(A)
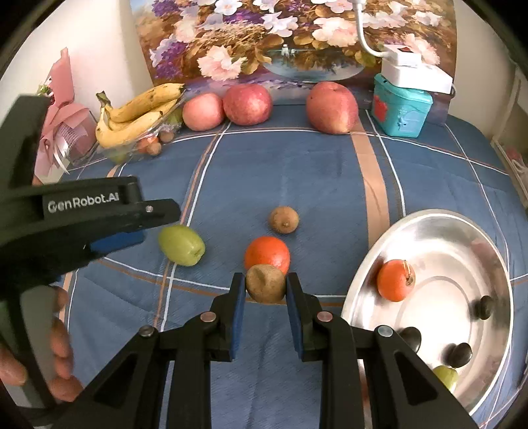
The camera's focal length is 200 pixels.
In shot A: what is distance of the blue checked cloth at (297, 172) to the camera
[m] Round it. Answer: 0.22 meters.
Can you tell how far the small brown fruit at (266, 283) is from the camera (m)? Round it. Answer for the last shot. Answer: 0.11 meters.
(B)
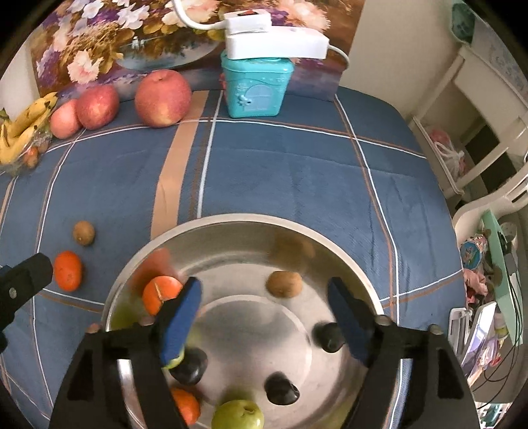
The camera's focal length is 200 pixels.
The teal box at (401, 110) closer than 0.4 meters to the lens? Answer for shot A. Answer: Yes.
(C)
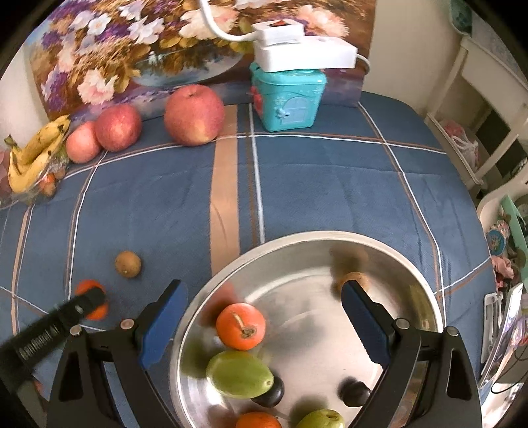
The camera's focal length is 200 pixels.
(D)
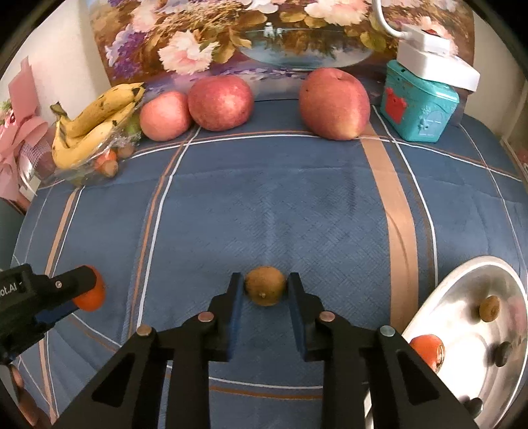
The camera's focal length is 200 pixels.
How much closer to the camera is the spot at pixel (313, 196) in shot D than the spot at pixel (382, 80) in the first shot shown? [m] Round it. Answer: 0.04 meters.
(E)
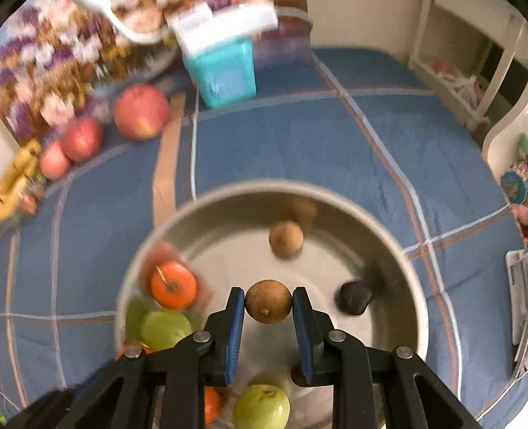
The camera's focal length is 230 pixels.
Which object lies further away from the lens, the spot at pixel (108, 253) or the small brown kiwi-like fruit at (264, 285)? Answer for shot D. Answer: The spot at pixel (108, 253).
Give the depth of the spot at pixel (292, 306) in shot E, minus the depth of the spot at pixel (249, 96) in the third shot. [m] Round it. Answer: -0.15 meters.
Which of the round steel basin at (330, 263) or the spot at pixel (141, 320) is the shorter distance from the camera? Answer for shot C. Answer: The spot at pixel (141, 320).
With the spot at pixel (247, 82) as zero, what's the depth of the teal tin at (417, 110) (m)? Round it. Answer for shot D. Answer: -0.08 meters.
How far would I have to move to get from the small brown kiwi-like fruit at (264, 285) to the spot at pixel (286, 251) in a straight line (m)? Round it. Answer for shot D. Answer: 0.03 meters.
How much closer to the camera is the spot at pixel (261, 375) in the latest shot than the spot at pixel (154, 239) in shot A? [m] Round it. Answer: 0.07 meters.
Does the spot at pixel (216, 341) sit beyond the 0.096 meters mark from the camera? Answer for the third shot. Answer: Yes.
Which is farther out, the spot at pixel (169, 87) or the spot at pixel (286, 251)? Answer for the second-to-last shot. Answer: The spot at pixel (169, 87).
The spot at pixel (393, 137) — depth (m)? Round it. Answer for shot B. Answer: 0.27 meters.
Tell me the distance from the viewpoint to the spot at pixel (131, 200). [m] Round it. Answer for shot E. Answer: 0.21 meters.
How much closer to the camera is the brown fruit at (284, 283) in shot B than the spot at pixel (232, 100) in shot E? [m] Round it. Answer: 0.11 meters.
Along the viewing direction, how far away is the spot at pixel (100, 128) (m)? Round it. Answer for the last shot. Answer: 0.26 meters.
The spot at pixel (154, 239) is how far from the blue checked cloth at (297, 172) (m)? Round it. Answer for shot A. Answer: 0.18 meters.
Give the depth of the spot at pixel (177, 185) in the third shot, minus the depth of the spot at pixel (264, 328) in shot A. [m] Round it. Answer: 0.04 meters.
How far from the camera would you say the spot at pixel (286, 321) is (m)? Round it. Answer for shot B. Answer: 0.15 meters.
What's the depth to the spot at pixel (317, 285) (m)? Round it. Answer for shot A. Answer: 0.16 meters.
